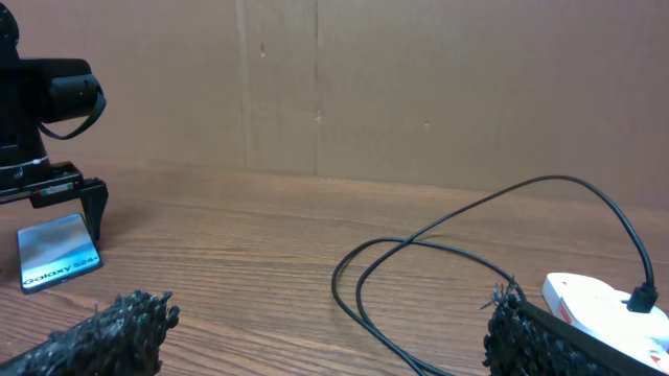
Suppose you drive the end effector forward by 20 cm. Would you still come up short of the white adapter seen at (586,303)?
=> No
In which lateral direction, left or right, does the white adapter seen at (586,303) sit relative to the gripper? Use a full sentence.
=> Relative to my fingers, the white adapter seen at (586,303) is on my right.
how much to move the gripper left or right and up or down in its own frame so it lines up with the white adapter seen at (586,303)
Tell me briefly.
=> Shift 21.6 cm right and 13.7 cm down.
